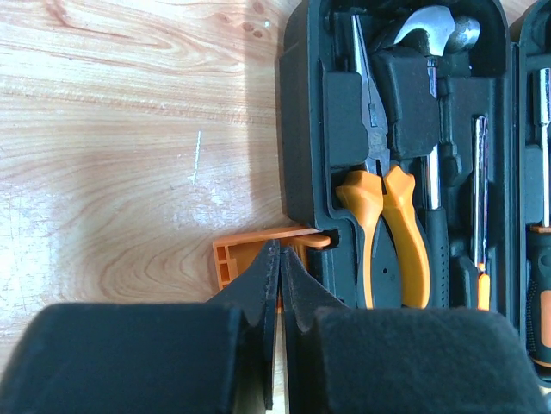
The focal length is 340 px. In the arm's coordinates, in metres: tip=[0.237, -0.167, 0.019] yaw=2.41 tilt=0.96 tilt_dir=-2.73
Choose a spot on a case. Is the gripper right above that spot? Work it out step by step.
Case: pixel (483, 81)
Going straight down, the gripper lands at: (265, 247)
Gap right in the picture ≈ 0.122 m
Gap up in the picture ≈ 0.093 m
Picture right, in the arm's axes = (cos(yaw), sin(yaw)) = (cos(2.41), sin(2.41)) = (-0.744, 0.668)
Picture up, in the arm's axes = (-sin(yaw), cos(yaw)) = (-0.668, -0.744)
Move = gap right × picture right + gap up × picture up = 0.122 × (-0.744, 0.668) + 0.093 × (-0.668, -0.744) = (-0.153, 0.012) m
Goal = tip + move = (0.237, -0.167) + (-0.153, 0.012) = (0.084, -0.155) m
Distance to move = √((-0.153)² + 0.012²) = 0.153 m
Lined up (within 0.02 m)? 0.153 ≥ 0.02, so no
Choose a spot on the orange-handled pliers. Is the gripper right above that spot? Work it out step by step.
Orange-handled pliers: pixel (377, 190)
Going straight down, the gripper lands at: (265, 247)
Gap right in the picture ≈ 0.044 m
Gap up in the picture ≈ 0.029 m
Picture right, in the arm's axes = (cos(yaw), sin(yaw)) = (cos(2.41), sin(2.41)) = (-0.744, 0.668)
Picture up, in the arm's axes = (-sin(yaw), cos(yaw)) = (-0.668, -0.744)
Move = gap right × picture right + gap up × picture up = 0.044 × (-0.744, 0.668) + 0.029 × (-0.668, -0.744) = (-0.052, 0.008) m
Goal = tip + move = (0.237, -0.167) + (-0.052, 0.008) = (0.185, -0.159) m
Distance to move = √((-0.052)² + 0.008²) = 0.053 m
Lined up (within 0.02 m)? 0.053 ≥ 0.02, so no
